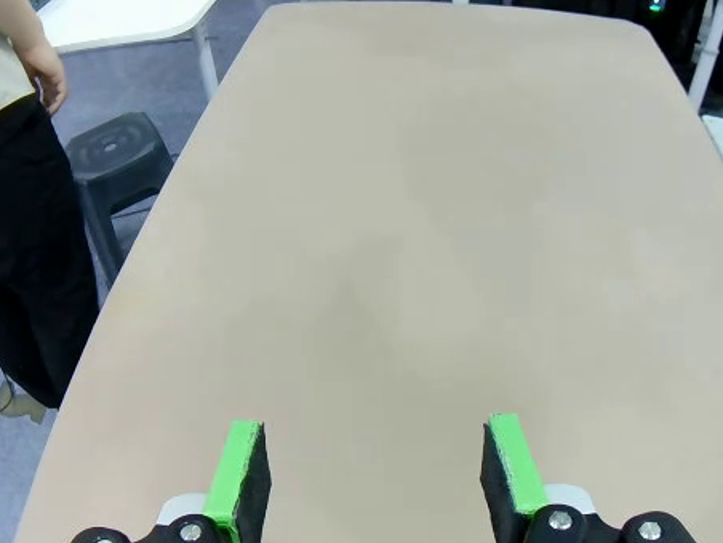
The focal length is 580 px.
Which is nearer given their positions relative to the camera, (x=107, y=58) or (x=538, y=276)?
(x=538, y=276)

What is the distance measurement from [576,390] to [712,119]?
2.288 feet

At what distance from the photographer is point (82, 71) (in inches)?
108.52

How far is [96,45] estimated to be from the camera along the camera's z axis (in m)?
0.873

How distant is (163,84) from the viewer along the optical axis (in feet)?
8.379

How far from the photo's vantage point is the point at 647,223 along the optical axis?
0.498m

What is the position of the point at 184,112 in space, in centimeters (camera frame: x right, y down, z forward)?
(-75.8, -68.1, 235.3)

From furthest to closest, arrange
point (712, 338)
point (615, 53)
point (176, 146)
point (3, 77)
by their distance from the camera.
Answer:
point (176, 146) → point (615, 53) → point (3, 77) → point (712, 338)

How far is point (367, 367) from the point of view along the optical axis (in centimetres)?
41.3

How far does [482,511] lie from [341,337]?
16.5 cm

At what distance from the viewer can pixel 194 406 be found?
39.8 cm

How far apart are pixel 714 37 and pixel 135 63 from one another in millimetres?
2639

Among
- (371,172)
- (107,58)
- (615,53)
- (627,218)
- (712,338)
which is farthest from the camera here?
(107,58)

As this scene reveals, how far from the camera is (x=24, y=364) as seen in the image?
40.12 inches

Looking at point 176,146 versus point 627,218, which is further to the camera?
point 176,146

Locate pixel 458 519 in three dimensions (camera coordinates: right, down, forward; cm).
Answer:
(6.0, 15.4, 33.5)

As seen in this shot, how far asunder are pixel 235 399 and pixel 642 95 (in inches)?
23.42

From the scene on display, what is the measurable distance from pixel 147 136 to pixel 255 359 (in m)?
1.218

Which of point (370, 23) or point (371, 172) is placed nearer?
point (371, 172)

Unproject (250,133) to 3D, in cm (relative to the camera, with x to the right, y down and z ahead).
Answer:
(-12.2, -15.1, 61.7)

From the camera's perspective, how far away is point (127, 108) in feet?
8.005

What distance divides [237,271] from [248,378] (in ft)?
0.351

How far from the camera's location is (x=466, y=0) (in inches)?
66.15
